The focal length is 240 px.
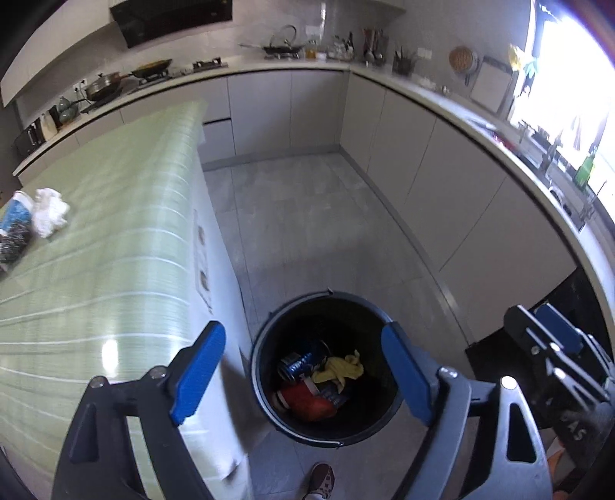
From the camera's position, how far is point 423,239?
119.4 cm

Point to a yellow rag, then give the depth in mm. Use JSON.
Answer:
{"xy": [340, 368], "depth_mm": 475}

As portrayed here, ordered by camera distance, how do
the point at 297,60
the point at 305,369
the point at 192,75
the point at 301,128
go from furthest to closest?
the point at 301,128, the point at 297,60, the point at 192,75, the point at 305,369

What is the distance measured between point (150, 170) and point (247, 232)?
1.083m

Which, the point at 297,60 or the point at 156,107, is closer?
the point at 156,107

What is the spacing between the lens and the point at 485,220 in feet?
2.467

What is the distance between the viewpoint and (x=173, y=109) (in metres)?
0.420

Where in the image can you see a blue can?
(298, 364)

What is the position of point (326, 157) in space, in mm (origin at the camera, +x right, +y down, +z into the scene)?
(209, -881, 1837)

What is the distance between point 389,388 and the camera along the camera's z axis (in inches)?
13.86

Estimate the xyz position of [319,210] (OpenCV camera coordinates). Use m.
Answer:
(0.113, -0.321, 1.455)

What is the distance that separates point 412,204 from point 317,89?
1047mm

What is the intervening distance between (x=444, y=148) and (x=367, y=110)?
27.13 inches

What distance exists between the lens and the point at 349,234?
1.357 m

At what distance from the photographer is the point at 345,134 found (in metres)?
1.663

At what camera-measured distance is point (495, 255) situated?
0.737 metres

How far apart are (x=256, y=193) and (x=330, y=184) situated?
525mm

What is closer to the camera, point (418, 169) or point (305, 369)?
point (305, 369)

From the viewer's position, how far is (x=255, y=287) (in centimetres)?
113.9
